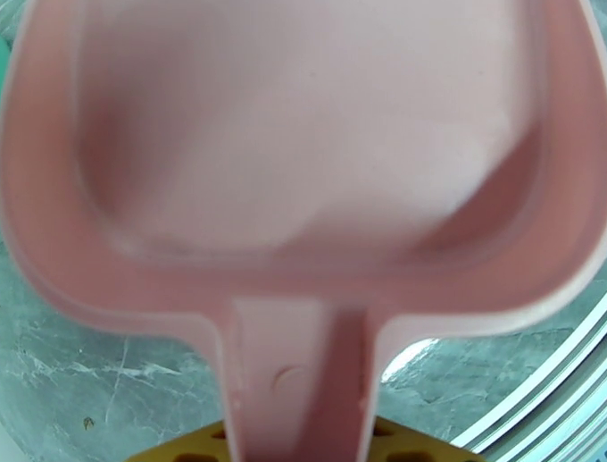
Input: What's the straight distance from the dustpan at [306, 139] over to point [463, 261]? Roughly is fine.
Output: Best guess: 0.05 meters.
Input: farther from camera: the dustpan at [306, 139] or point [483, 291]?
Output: The dustpan at [306, 139], it's more distant.
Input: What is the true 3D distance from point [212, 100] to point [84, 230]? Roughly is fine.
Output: It comes to 0.05 meters.
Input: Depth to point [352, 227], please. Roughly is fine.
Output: Point [352, 227] sits about 0.09 meters away.
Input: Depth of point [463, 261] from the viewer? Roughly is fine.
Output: That's 0.08 meters.
